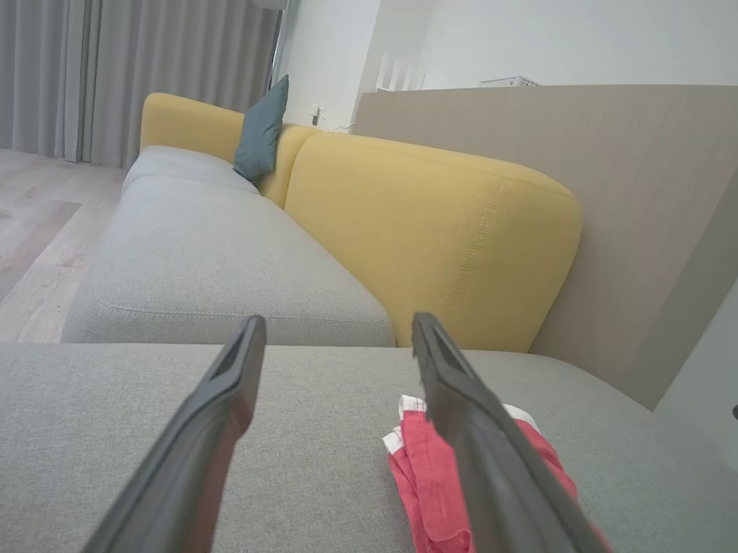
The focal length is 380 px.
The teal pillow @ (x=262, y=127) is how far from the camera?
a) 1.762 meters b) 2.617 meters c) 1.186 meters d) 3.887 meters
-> a) 1.762 meters
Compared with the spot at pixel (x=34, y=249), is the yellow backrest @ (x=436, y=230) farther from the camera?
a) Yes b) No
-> b) No
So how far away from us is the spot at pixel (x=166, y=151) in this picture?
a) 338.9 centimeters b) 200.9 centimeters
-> b) 200.9 centimeters
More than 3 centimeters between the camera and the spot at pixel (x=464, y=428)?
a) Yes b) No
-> a) Yes
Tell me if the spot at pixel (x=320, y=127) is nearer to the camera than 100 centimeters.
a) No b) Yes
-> a) No
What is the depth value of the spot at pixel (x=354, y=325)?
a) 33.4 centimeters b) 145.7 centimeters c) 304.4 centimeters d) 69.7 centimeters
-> d) 69.7 centimeters
